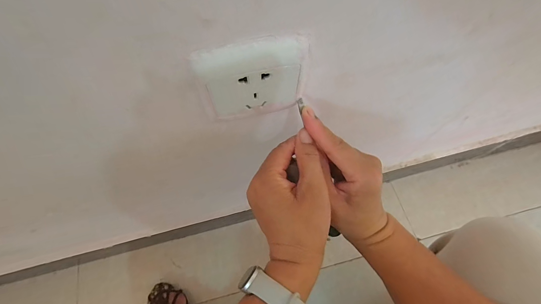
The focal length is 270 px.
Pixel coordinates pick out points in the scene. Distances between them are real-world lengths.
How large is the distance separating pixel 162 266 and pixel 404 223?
1.954ft

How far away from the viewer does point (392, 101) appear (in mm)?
306

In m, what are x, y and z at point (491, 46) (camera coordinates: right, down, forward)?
(0.208, -0.099, 0.252)

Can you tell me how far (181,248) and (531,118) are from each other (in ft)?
2.622

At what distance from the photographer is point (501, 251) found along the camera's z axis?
268mm

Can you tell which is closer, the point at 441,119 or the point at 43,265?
the point at 441,119

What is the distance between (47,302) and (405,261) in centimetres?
81.4

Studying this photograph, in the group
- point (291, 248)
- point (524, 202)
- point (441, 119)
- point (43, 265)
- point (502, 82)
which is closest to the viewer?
point (291, 248)

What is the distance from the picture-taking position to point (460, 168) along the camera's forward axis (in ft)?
2.338

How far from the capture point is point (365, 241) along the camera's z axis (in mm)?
259

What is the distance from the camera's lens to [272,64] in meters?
0.190

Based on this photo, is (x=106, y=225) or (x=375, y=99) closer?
(x=375, y=99)

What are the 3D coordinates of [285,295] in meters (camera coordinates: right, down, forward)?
(0.011, 0.106, 0.197)

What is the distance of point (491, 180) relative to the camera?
2.310ft

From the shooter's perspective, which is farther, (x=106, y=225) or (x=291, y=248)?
(x=106, y=225)

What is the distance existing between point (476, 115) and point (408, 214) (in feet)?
1.035

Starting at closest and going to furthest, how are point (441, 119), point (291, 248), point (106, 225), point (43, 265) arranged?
point (291, 248)
point (441, 119)
point (106, 225)
point (43, 265)

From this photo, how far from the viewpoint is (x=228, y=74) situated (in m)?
0.189

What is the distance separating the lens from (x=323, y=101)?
0.872 feet

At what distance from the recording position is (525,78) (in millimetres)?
348

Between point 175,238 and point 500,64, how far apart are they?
0.682 metres

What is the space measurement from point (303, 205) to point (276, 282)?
0.202ft

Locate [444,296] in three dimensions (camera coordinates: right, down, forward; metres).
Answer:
(0.150, 0.125, 0.230)
